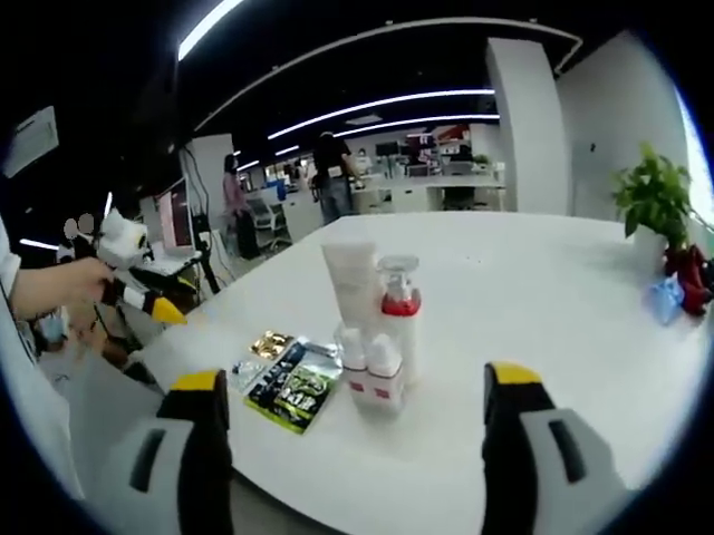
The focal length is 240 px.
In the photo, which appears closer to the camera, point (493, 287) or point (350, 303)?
point (350, 303)

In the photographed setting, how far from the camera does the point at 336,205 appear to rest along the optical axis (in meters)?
2.458

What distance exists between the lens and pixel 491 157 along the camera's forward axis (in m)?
4.121

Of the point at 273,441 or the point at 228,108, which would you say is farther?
the point at 228,108

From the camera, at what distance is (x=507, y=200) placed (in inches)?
95.67

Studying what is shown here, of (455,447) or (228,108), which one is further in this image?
(228,108)

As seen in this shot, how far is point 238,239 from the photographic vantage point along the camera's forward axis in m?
3.382

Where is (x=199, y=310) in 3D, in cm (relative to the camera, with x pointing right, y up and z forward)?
(-44.4, -12.5, 55.2)

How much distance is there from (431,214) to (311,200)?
7.130 ft

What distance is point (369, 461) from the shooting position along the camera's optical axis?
17.8 centimetres

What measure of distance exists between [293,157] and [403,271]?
5.593 m

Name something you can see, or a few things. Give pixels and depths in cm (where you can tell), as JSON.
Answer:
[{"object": "clear pump bottle", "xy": [398, 319]}, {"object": "tall white tube", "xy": [349, 284], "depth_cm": 23.8}]

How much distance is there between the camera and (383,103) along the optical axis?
399.9 cm

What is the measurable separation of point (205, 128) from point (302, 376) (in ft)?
17.162

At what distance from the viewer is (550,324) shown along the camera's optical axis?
0.917ft

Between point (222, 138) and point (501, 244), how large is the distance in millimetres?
5295

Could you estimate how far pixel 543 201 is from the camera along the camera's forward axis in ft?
6.257

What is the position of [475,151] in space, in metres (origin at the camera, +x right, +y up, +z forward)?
(2.692, 2.583, 4.260)
